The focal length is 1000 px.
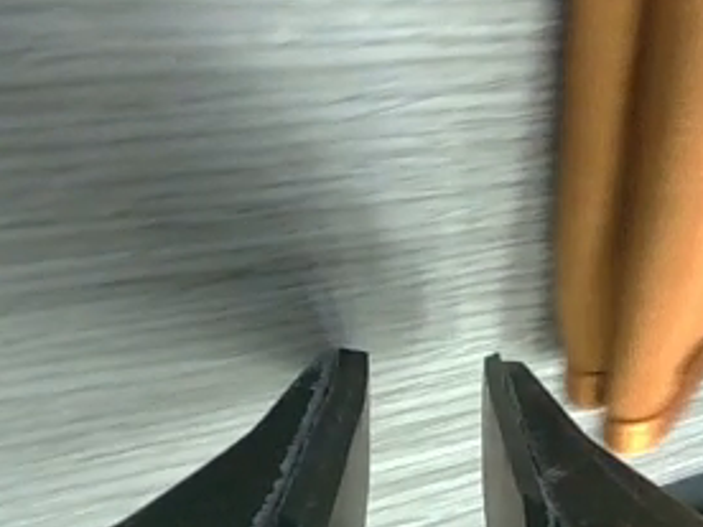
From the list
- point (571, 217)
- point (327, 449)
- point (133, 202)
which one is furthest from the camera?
point (571, 217)

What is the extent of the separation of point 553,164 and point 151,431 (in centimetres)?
7.2

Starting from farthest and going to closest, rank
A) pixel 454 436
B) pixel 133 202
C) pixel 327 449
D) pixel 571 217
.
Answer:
pixel 454 436 > pixel 571 217 > pixel 133 202 > pixel 327 449

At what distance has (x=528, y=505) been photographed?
0.287 feet

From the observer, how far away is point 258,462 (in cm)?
10.1

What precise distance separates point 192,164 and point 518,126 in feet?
0.160

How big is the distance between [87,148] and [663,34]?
0.078 m

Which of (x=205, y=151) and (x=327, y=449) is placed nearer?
(x=327, y=449)

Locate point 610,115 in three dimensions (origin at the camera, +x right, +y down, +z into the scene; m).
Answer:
(0.038, -0.022, 0.145)

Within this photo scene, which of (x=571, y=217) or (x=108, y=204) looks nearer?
(x=108, y=204)

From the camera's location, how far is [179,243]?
132 millimetres

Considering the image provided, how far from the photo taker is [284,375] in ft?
0.501

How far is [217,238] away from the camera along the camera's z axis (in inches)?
5.27

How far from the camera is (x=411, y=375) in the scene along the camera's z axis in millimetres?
165

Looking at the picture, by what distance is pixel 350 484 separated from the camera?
119 mm

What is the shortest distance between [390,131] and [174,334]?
4.1cm

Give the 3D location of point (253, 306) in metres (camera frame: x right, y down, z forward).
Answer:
(-0.014, 0.006, 0.143)

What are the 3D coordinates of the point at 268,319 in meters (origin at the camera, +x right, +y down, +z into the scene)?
(-0.012, 0.008, 0.145)

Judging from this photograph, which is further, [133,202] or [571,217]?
[571,217]

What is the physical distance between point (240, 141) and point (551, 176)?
2.06 inches

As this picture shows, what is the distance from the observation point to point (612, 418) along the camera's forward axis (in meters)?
0.179

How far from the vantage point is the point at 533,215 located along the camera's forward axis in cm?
15.7
